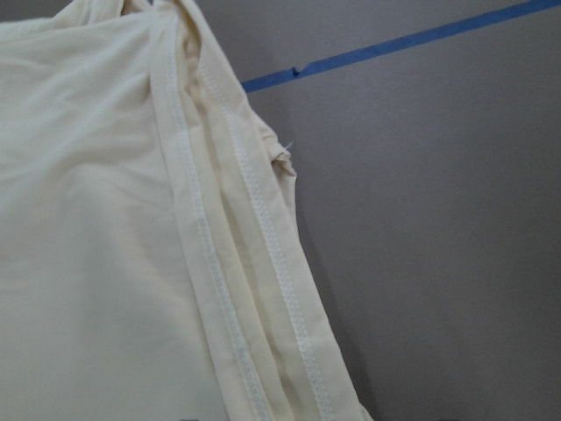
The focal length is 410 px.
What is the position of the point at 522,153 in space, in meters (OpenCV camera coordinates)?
(0.142, -0.033, 0.239)

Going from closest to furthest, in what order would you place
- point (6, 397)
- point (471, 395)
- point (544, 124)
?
point (471, 395)
point (6, 397)
point (544, 124)

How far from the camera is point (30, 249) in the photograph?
9.90 inches

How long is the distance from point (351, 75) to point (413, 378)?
190 mm

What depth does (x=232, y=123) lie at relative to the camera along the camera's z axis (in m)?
0.255

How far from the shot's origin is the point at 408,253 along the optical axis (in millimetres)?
226

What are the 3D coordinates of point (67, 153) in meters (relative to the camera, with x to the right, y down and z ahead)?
(-0.143, -0.037, 0.272)

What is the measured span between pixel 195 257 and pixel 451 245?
5.69 inches

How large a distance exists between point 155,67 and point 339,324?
8.05 inches

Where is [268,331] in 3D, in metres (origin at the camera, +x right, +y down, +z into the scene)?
(-0.007, 0.065, 0.216)

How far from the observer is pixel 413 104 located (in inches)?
10.24

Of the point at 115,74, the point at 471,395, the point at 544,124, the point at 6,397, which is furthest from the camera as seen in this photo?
the point at 115,74

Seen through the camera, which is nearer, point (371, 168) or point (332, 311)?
point (332, 311)

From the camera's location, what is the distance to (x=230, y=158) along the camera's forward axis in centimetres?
24.9

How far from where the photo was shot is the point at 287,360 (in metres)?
0.211

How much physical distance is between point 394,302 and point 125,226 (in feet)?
0.534

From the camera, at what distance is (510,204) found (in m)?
0.229

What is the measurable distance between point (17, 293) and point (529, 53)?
13.88 inches

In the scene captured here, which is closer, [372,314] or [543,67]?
[372,314]

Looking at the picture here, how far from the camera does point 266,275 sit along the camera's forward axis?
8.92 inches

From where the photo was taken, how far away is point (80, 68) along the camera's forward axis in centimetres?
29.1

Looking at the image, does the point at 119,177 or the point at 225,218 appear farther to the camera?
the point at 119,177

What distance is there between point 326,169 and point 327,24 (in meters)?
0.117
